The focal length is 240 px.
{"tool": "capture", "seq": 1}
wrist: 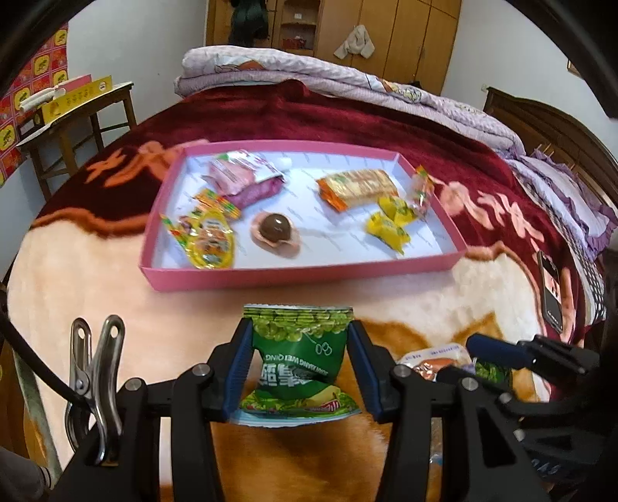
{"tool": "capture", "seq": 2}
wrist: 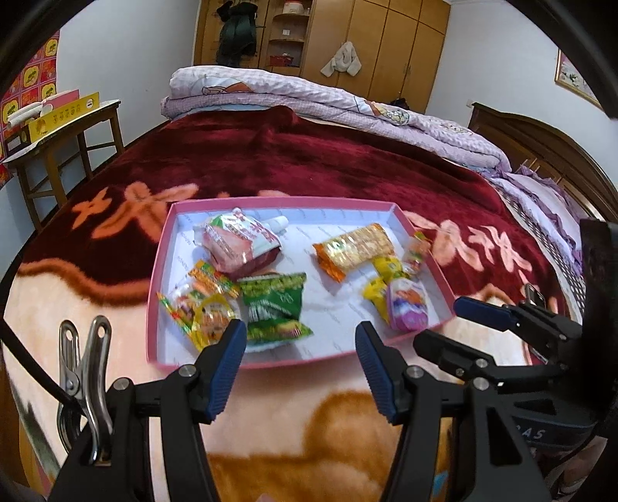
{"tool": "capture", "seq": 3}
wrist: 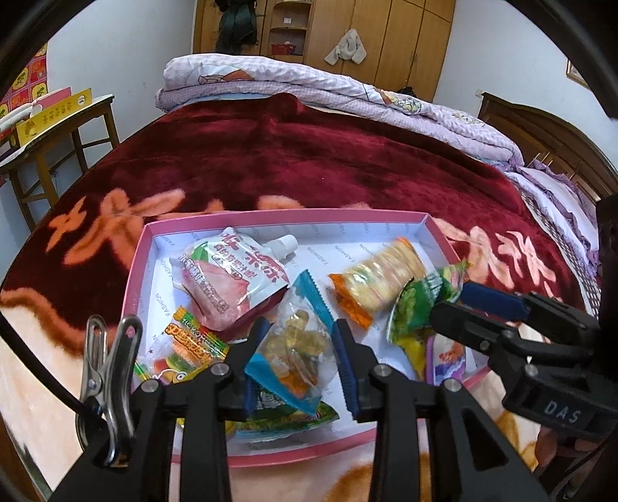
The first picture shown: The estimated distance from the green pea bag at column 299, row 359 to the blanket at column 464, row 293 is 8in.
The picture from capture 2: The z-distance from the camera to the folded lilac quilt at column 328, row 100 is 32in.
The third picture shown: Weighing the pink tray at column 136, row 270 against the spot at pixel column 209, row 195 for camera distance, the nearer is the pink tray at column 136, row 270.
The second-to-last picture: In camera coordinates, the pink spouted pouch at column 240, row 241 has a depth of 8in.
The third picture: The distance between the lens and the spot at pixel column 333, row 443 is 4in.
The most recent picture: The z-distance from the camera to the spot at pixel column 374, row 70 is 73in.
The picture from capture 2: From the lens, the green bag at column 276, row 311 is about 7in away.
